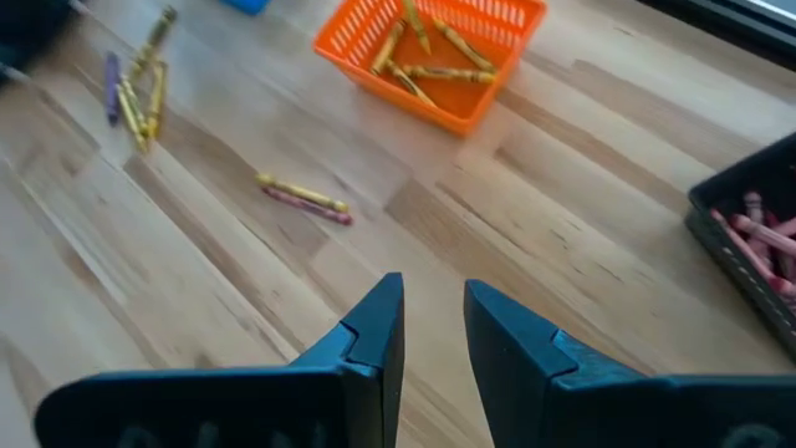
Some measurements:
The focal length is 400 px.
Ignoring sideways offset, the yellow crayon at (445, 30) is ahead of the fingertips along the gripper's pointing direction by 0.300m.
Ignoring sideways offset, the pink crayon at (341, 218) is ahead of the fingertips along the gripper's pointing direction by 0.227m.
Ignoring sideways offset, the black basket at (764, 173) is ahead of the fingertips along the gripper's pointing direction by 0.171m.
Before approaching the yellow crayon at (445, 30), the arm must first move 0.025m to the right and 0.092m up.
In the photo, the pink crayon at (341, 218) is found to the left of the gripper.
The lateral shift required before the jaws line up with the black basket at (764, 173) is 0.233m to the right.
